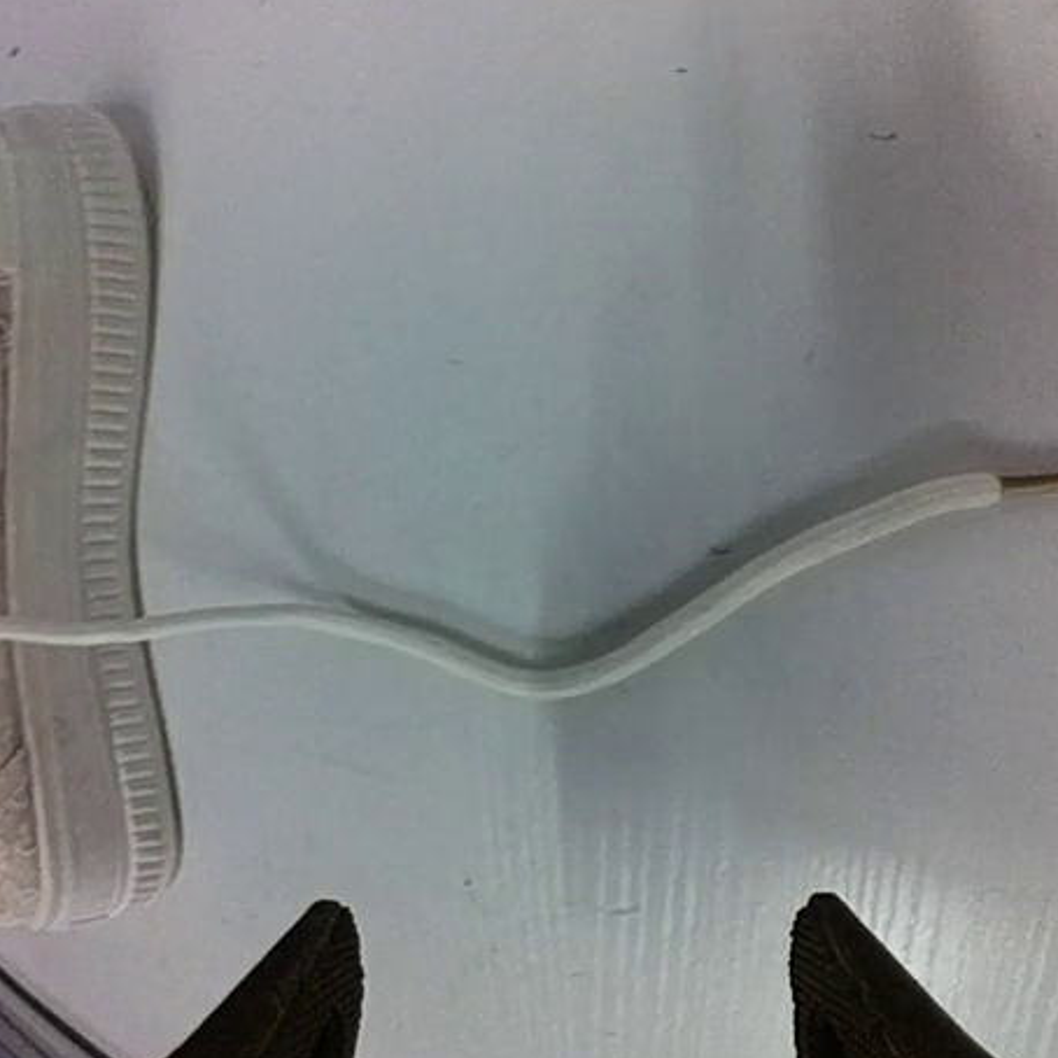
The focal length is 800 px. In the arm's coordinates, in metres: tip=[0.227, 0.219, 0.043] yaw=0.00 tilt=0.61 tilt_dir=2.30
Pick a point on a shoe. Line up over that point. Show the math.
Shoe: at (22, 791)
Where the gripper would land: (705, 805)
Gap right in the image ≈ -0.157 m
Gap up in the image ≈ -0.015 m
Image right, in the arm's axes = (cos(yaw), sin(yaw)) = (cos(0.00), sin(0.00)) = (1.000, 0.000)
Image up, in the arm's axes = (-sin(yaw), cos(yaw)) = (0.000, 1.000)
Move = gap right × image right + gap up × image up = -0.157 × (1.000, 0.000) + (-0.015) × (0.000, 1.000) = (-0.157, -0.015) m
Target = tip + move = (0.227, 0.219) + (-0.157, -0.015) = (0.070, 0.204) m
Distance to move = √((-0.157)² + (-0.015)²) = 0.158 m
Lined up before the move (within 0.02 m)? 0.158 ≥ 0.02, so no
